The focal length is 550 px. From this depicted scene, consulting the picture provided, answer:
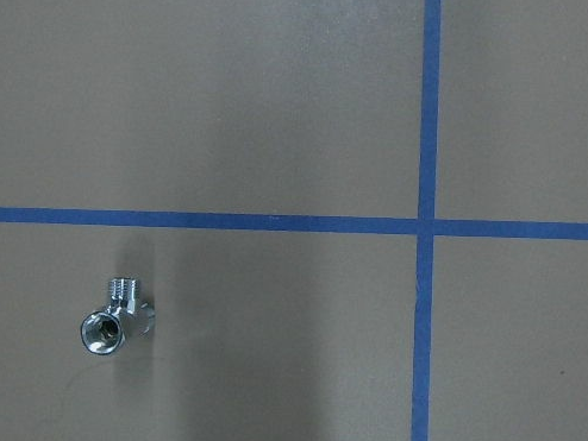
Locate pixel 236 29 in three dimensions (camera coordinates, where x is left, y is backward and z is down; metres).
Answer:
(0.037, -0.355, -0.124)

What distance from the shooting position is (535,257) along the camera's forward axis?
1.111 feet

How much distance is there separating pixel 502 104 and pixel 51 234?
0.989ft

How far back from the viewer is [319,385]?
34.8 cm

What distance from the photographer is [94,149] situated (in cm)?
36.1

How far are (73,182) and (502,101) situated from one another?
0.918 feet

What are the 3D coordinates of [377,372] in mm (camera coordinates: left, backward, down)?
(-52, -345, 95)

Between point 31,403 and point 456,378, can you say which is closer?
point 456,378

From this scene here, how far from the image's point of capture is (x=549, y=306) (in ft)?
1.108

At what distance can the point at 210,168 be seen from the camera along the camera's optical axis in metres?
0.355

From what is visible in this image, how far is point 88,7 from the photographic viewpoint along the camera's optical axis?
1.190ft

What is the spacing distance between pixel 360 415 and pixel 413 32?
24.2 centimetres

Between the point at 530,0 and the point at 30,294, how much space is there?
371mm

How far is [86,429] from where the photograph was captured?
360 mm

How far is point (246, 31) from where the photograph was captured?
1.161 feet

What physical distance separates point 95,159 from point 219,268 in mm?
109

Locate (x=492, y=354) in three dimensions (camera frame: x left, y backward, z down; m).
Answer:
(-0.121, -0.340, 0.082)

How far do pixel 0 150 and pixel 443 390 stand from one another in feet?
1.076

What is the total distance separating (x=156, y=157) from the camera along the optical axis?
1.174 feet
